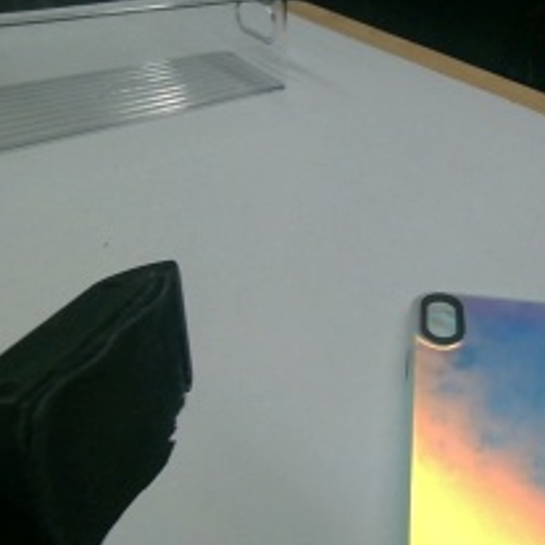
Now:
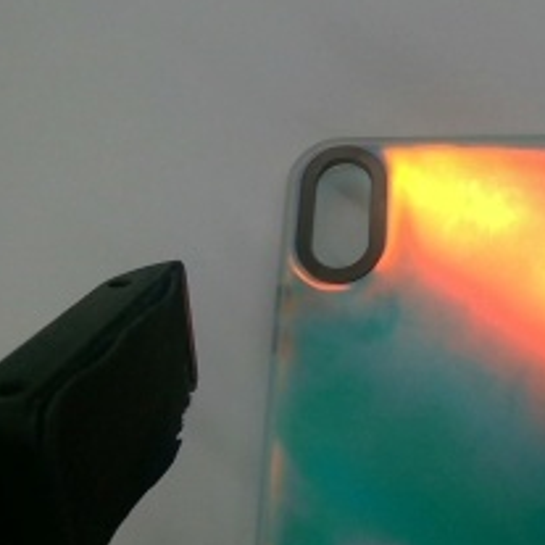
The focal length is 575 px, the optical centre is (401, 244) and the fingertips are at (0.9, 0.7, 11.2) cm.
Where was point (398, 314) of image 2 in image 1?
[478, 362]
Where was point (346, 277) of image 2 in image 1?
[448, 341]
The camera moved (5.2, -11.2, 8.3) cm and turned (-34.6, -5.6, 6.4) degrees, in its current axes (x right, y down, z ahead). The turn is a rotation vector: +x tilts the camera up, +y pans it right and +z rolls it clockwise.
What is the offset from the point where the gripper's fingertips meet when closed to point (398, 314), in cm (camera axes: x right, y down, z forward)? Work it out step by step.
Same point in image 1: (478, 362)
Lens distortion: small
With the camera's turn undone = (478, 362) rotated by (34.6, 5.6, -6.4) degrees = (538, -15)
Disparity in y = -15 − 314 = -329 px
Pixels from centre = -15 − 244 = -259 px
Depth = (focal length × move down − pixels from centre × move ahead) / disparity = (575 × (-11.2) − (-259) × 8.3) / (-329) = (-6440 − (-2149.7)) / (-329) = -4290.3 / (-329) = 13.0 cm
Right of the camera = (x − centre x) × depth / focal length = (398 − 401) × 13.0 / 575 = -0.1 cm
Down from the camera = (y − centre y) × depth / focal length = (314 − 244) × 13.0 / 575 = 1.6 cm
From the fingertips = (right, down, depth) − fingertips = (-0.1, 1.6, 13.0) − (0.9, 0.7, 11.2) = (-1.0, 0.9, 1.8) cm
Would the fingertips close on that exact spot? maybe
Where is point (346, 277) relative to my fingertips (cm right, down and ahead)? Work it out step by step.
Same point in image 1: (448, 341)
Lens distortion: small
With the camera's turn undone = (448, 341) rotated by (34.6, 5.6, -6.4) degrees = (504, -36)
Disparity in y = -36 − 277 = -313 px
Pixels from centre = -36 − 244 = -280 px
Depth = (focal length × move down − pixels from centre × move ahead) / disparity = (575 × (-11.2) − (-280) × 8.3) / (-313) = (-6440 − (-2324)) / (-313) = -4116 / (-313) = 13.2 cm
Right of the camera = (x − centre x) × depth / focal length = (346 − 401) × 13.2 / 575 = -1.3 cm
Down from the camera = (y − centre y) × depth / focal length = (277 − 244) × 13.2 / 575 = 0.8 cm
From the fingertips = (right, down, depth) − fingertips = (-1.3, 0.8, 13.2) − (0.9, 0.7, 11.2) = (-2.2, 0.1, 2.0) cm
Would the fingertips close on that exact spot? no
